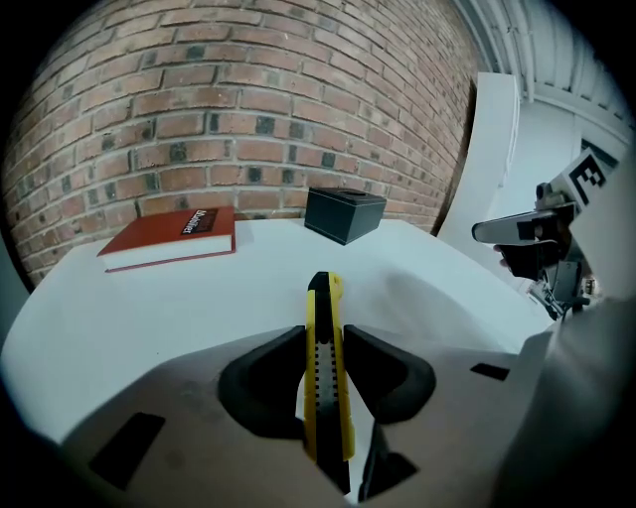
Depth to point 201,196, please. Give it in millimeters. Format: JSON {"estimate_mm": 277}
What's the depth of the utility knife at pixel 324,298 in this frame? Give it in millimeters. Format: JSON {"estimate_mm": 120}
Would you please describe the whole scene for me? A gripper with black fingers is holding a yellow and black utility knife over a white table. A red book and a dark box rest near the back of the table, in front of a brick wall. On the right, some robotic equipment can be seen in a room with a white ceiling.
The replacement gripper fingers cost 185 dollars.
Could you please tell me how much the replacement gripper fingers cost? The replacement gripper fingers cost 185 dollars.
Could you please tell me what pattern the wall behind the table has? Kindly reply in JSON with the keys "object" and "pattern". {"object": "wall", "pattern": "brick"}
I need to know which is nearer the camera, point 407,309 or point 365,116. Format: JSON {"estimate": "point 407,309"}
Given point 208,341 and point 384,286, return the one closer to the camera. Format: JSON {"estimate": "point 208,341"}
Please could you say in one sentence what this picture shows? The picture shows a gripper holding a yellow and black utility knife above a white table, with a red book and a dark box near a brick wall.
